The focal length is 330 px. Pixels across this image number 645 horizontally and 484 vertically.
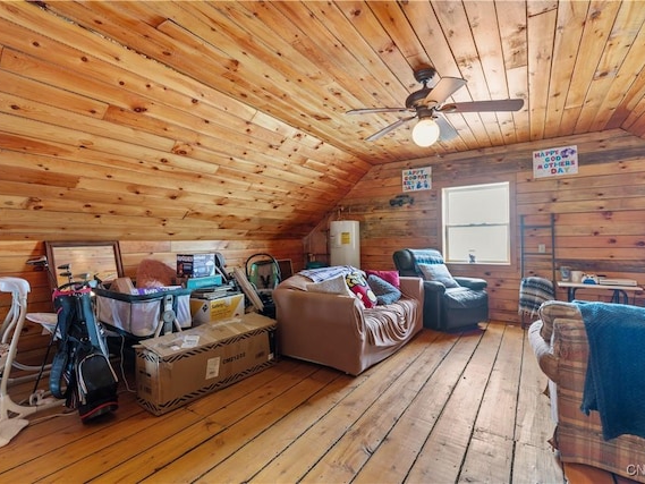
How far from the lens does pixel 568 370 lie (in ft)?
5.41

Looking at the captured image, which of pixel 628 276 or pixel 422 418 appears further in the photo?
pixel 628 276

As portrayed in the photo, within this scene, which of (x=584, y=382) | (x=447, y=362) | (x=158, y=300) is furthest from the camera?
(x=447, y=362)

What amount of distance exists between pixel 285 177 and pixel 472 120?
85.5 inches

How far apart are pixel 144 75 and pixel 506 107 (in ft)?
8.21

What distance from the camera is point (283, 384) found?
2589mm

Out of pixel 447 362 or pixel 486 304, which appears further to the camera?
pixel 486 304

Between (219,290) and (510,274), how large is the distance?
373 centimetres

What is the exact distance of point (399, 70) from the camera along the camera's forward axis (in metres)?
2.38

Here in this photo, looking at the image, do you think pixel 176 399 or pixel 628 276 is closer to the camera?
pixel 176 399

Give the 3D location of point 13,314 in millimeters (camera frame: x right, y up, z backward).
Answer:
(-2236, -524, -2297)

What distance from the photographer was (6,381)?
1.91 meters

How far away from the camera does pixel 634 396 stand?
4.79 ft

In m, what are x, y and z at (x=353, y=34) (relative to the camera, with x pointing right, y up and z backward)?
(0.18, 1.22, -1.95)

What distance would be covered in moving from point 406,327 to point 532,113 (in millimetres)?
2454

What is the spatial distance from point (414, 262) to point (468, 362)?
4.92 ft

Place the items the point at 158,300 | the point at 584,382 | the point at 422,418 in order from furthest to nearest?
the point at 158,300 → the point at 422,418 → the point at 584,382

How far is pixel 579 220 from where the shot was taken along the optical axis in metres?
4.10

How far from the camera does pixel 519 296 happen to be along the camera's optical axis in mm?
4321

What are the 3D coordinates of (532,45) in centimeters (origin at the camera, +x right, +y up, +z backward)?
(130, 122, -211)

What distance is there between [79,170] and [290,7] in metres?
2.05

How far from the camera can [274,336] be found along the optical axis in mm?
3056

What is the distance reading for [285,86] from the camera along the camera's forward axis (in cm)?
253
